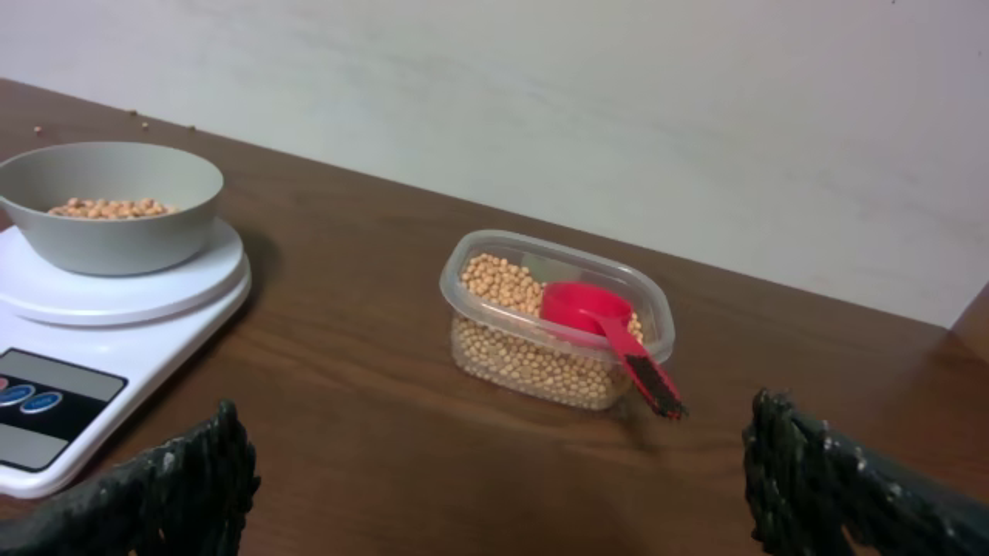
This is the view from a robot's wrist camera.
the bowl at (87, 170) horizontal offset from tool tip: 0.280 meters left
the white scale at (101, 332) left/right from fingers: 0.227 meters left
fingertips → the red scoop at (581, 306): 0.261 meters
depth at the white scale: 0.288 meters
